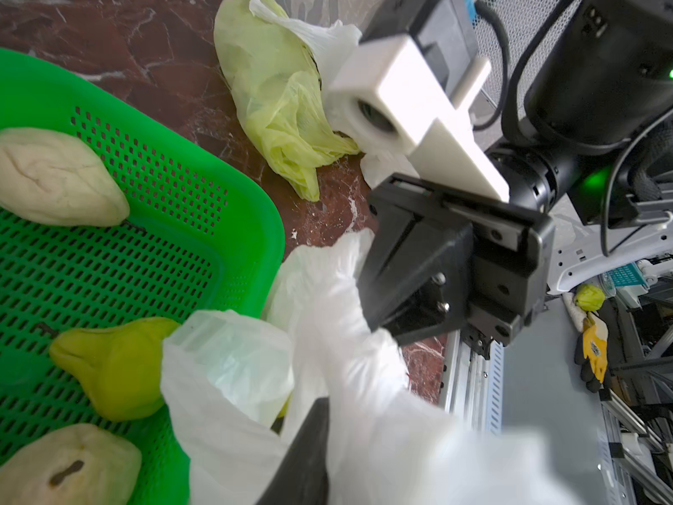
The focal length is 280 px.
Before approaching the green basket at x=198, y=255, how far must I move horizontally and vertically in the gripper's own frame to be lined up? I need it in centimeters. left 19 centimeters, down 6 centimeters
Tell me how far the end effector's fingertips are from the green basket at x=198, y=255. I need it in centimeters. 29 centimeters
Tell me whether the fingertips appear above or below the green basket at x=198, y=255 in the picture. below
